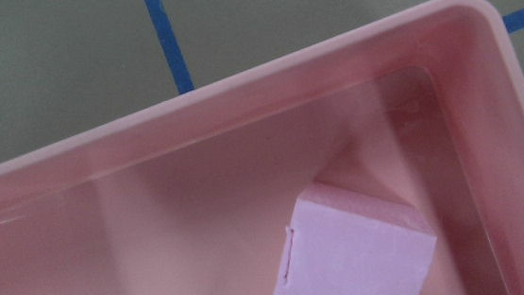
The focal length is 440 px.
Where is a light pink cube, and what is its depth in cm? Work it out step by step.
Location: (360, 250)
Edge pixels: (283, 255), (421, 287)
Apparent span = sqrt((421 - 283)^2 + (287 - 255)^2) = 142 px
True span: about 5.6 cm
Depth = focal length * true span / apparent span = 440 * 5.6 / 142 = 17.4 cm
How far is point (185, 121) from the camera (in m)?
0.188
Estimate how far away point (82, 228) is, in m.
0.268
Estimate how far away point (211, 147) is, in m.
0.258
